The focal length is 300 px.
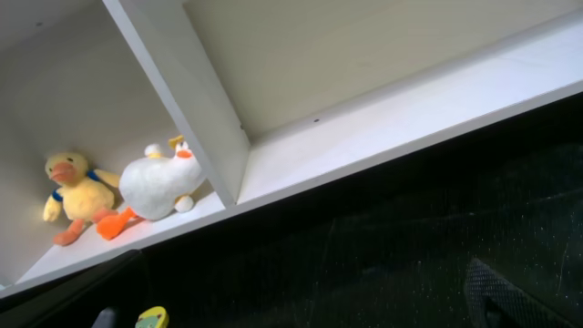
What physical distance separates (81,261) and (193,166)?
0.603 feet

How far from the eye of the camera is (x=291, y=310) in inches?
11.51

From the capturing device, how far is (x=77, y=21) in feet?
1.264

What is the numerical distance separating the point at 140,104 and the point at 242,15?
0.194 metres

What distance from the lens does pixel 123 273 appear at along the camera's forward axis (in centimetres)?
8.4

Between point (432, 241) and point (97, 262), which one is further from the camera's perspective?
point (97, 262)

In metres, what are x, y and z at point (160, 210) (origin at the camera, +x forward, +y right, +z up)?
(0.356, -0.154, -0.053)

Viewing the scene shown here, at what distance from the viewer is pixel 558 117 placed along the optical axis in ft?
1.208

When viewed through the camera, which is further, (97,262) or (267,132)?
(267,132)

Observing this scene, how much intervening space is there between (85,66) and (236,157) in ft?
0.814

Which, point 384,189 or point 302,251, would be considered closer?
point 302,251

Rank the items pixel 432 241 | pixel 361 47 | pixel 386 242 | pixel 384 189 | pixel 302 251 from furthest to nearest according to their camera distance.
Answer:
pixel 361 47, pixel 384 189, pixel 302 251, pixel 386 242, pixel 432 241

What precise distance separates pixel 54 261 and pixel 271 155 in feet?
1.041

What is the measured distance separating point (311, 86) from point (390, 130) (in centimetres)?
18.1

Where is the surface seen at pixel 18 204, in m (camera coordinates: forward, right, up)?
(0.411, -0.377, -0.052)

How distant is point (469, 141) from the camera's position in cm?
40.1

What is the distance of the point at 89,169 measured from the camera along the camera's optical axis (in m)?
0.462

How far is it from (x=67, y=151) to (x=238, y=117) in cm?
26.6

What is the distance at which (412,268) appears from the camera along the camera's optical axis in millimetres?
279

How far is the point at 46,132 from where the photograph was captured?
44.3 centimetres

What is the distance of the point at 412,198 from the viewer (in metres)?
0.357

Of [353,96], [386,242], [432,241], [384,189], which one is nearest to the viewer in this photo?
[432,241]

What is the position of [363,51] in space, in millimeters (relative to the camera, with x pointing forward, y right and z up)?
(455, 113, 176)
